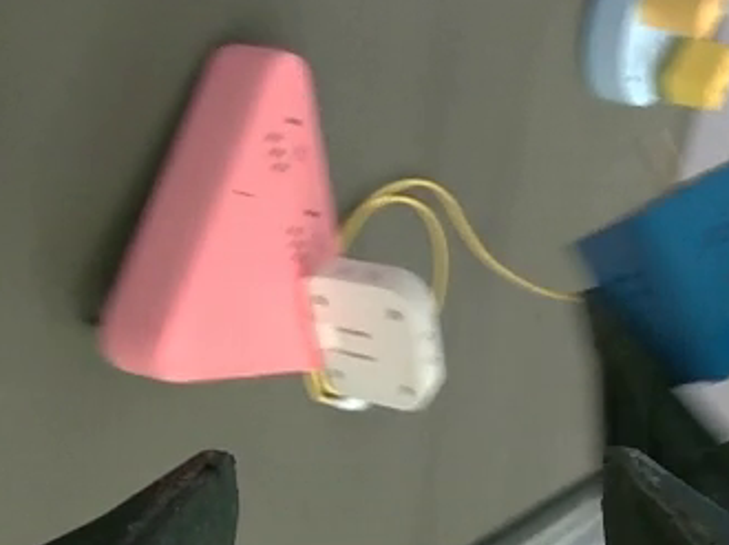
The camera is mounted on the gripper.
If something struck the blue cube socket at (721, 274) on its right as seen in the photo, would the blue cube socket move toward the middle or the edge of the frame? The middle.
With the camera looking straight north, which compass direction, east or west, leads from the pink triangular socket strip toward the blue cube socket? East.
Which side border of the image, left or right, has more space between it and the pink triangular socket strip? Right.
